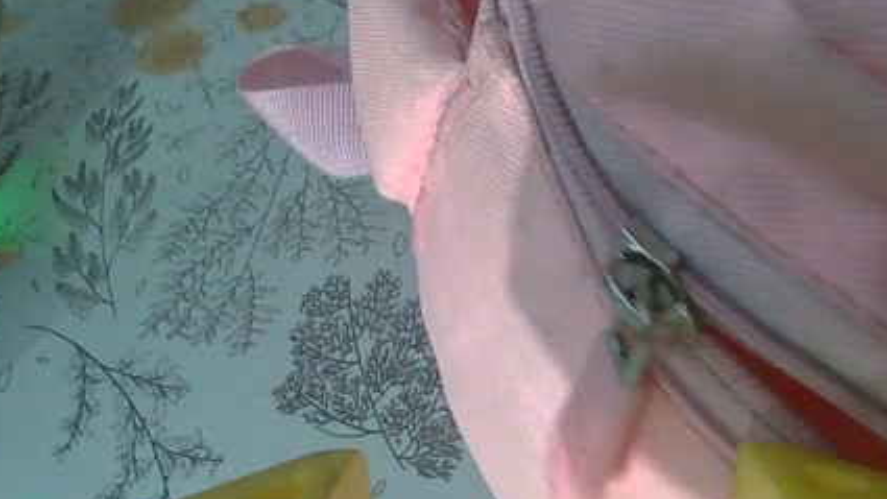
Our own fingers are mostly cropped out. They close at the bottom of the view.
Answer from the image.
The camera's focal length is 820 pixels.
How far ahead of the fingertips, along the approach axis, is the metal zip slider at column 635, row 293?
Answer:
The metal zip slider at column 635, row 293 is 1.1cm ahead.
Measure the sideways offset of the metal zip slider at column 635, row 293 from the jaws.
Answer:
1.0cm to the right, roughly.
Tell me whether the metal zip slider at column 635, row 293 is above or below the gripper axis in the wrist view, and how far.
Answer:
1.9cm up.
